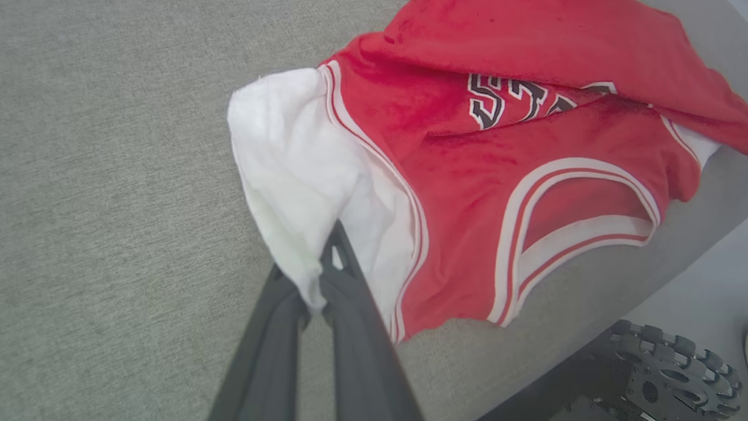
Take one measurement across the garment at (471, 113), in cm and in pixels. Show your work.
Actual size ≈ 21.5 cm
Opposite edges: (407, 3), (560, 263)
Apparent size = √((560 − 407)² + (263 − 3)²) = 302 px
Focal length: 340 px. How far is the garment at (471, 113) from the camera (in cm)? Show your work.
Depth = focal length × actual size ÷ apparent size = 340 × 21.5 ÷ 302 = 24.2 cm
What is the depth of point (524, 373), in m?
0.21
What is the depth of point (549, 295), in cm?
22.1
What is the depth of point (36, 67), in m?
0.20
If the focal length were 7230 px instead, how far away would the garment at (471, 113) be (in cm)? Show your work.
Depth = focal length × actual size ÷ apparent size = 7230 × 21.5 ÷ 302 = 514.7 cm
